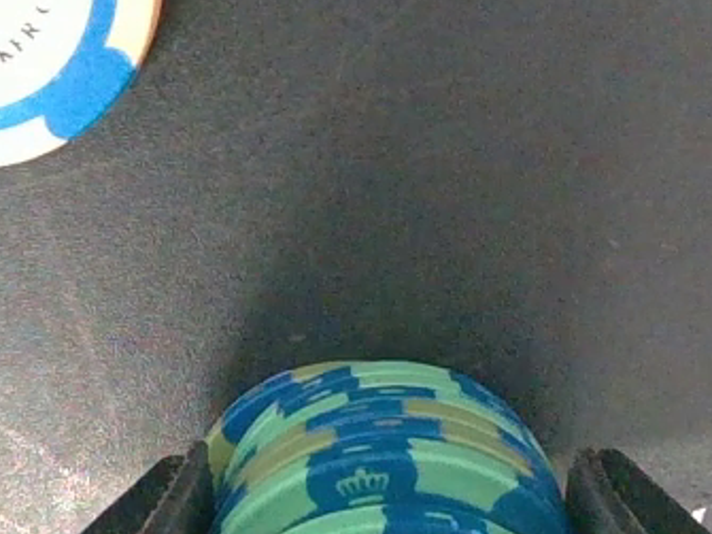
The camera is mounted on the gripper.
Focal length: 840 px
Camera distance of the point at <343, 396>?
A: 4 inches
B: 2 inches
C: 6 inches
A

Camera distance of the point at <345, 3>?
A: 3 inches
B: 7 inches
A

Camera distance of the point at <49, 207>?
A: 6 inches
B: 4 inches
C: 2 inches
B

Camera distance of the point at <300, 449>?
A: 3 inches
B: 6 inches
A

Camera distance of the point at <451, 530>?
A: 3 inches
B: 10 inches
C: 6 inches
A

